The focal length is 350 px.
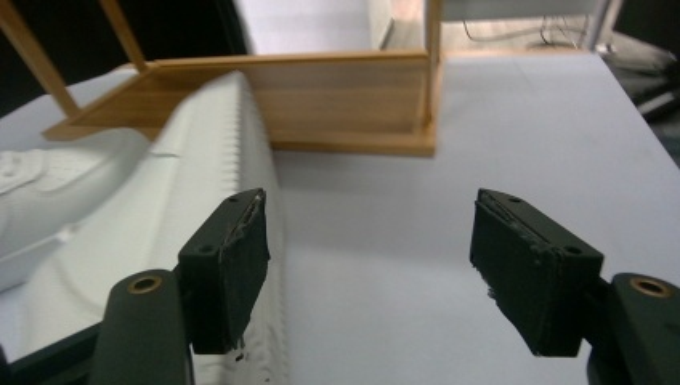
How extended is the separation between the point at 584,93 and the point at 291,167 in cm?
29.9

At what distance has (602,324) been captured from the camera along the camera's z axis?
0.206 feet

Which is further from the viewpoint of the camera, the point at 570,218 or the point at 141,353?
the point at 570,218

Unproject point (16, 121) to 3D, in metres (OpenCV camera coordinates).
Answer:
(-0.452, -0.099, 0.485)

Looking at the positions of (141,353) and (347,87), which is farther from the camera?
(347,87)

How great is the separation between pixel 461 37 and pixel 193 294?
236.1cm

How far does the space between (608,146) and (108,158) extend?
396 millimetres

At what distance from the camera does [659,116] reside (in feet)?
4.420

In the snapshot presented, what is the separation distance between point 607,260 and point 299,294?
188mm

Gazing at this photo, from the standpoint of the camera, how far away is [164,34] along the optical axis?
5.345 ft

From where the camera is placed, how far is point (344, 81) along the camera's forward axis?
429 millimetres

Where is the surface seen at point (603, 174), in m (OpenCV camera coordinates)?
(0.199, -0.014, 0.260)

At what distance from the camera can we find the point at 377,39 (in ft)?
6.657

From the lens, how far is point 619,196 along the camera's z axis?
0.796ft

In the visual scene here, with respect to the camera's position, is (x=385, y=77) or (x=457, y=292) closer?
(x=457, y=292)

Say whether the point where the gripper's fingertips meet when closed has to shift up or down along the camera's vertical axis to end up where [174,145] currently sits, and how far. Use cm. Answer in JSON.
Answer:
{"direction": "up", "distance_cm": 3.0}

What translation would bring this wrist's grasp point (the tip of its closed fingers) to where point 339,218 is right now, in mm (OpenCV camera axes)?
(-9, 14, 150)

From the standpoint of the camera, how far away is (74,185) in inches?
9.76

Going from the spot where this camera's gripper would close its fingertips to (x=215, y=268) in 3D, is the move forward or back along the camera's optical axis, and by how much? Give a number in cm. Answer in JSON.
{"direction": "back", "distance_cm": 4.6}

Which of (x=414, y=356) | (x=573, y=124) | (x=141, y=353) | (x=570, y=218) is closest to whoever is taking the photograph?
(x=141, y=353)

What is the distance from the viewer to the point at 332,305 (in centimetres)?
20.9

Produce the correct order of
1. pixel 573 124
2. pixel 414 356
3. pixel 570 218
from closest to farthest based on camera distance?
pixel 414 356 → pixel 570 218 → pixel 573 124

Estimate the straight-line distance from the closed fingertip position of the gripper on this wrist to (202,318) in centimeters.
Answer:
5.9

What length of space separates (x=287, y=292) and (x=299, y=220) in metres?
0.062

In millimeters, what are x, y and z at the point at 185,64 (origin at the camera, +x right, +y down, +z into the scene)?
(-243, -200, 546)

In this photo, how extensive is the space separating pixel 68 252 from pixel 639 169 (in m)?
0.364

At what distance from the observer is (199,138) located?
6.87 inches
